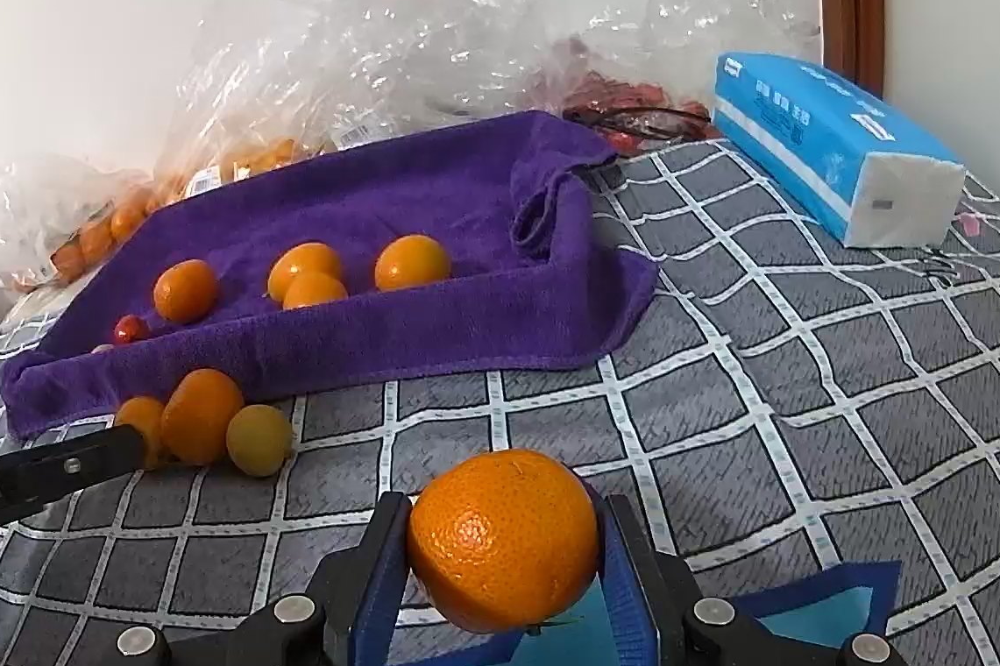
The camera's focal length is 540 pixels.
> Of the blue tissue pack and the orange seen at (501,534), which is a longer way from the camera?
The blue tissue pack.
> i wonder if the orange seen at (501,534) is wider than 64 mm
No.
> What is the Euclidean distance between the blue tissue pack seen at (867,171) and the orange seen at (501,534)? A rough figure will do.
222 mm.
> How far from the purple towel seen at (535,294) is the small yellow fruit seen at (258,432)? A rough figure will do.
114 mm.
